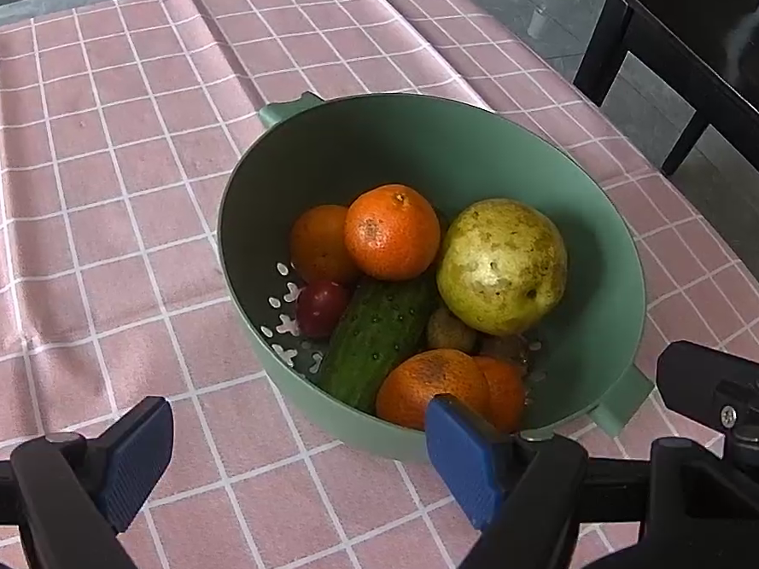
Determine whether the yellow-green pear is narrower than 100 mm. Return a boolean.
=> True
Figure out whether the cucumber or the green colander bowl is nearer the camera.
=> cucumber
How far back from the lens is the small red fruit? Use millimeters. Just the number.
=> 314
